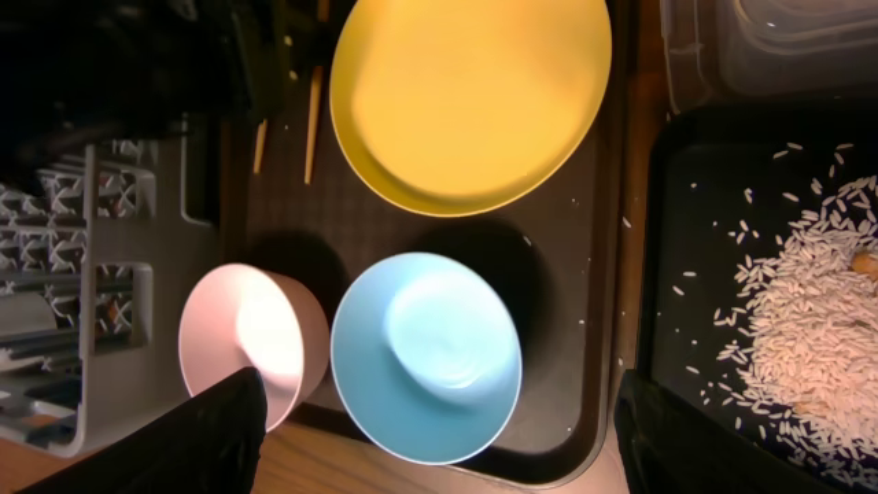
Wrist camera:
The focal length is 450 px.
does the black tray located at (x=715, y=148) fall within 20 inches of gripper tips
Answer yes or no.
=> Yes.
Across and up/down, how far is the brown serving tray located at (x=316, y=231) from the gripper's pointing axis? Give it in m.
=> In gripper coordinates, pointing the fingers straight at the brown serving tray located at (x=316, y=231) calls for a shift of 0.093 meters left and 0.061 meters down.
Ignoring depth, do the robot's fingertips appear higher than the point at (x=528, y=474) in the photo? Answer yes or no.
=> Yes.
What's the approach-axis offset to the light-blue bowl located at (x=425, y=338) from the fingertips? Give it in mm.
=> For the fingertips to be even with the light-blue bowl located at (x=425, y=338), the arm must advance 175 millimeters.
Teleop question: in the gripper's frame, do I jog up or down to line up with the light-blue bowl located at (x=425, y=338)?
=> In the gripper's frame, the vertical direction toward the light-blue bowl located at (x=425, y=338) is down.
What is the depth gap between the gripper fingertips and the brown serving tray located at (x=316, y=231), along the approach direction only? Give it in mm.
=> Counting only the direction the gripper points, the brown serving tray located at (x=316, y=231) is ahead of the jaw tips by 243 millimeters.
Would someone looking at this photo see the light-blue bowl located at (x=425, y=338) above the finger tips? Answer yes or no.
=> Yes.
